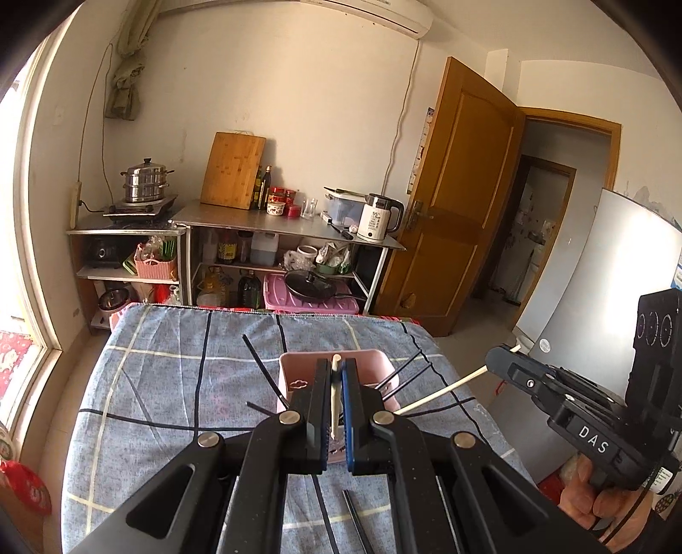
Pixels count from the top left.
<question>Depth reading at the surface at (406, 457)?</question>
<answer>6 centimetres</answer>
<question>Depth reading at the surface at (517, 308)?</question>
<answer>329 centimetres</answer>
<question>Depth reading at the surface at (440, 150)?</question>
<answer>123 centimetres</answer>
<question>Depth reading at the surface at (340, 171)?</question>
<answer>152 centimetres</answer>
